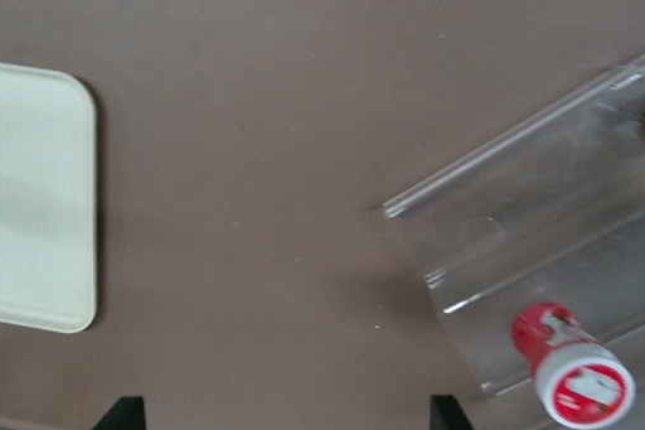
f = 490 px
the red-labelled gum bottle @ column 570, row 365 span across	5 cm.
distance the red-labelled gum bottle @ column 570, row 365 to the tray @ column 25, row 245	50 cm.
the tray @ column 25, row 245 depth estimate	50 cm.
